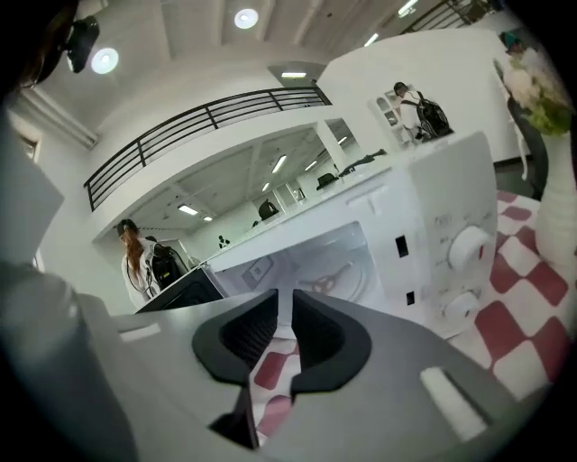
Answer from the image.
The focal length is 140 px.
Which one's nearer, the point at (271, 113) or the point at (231, 265)? -> the point at (231, 265)
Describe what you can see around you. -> Black gripper fingers reach over a red and white checkered surface, with a white microwave-like appliance with knobs just ahead. Flowers in a white vase stand on the right, and people wearing backpacks are in the background. The room is bright and white, with an upper level behind a black railing.
depth from camera for the point at (264, 244)
[meters] -> approximately 0.168 metres
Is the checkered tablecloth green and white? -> No, it's red and white.
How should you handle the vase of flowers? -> Grip the vase gently and keep it upright.
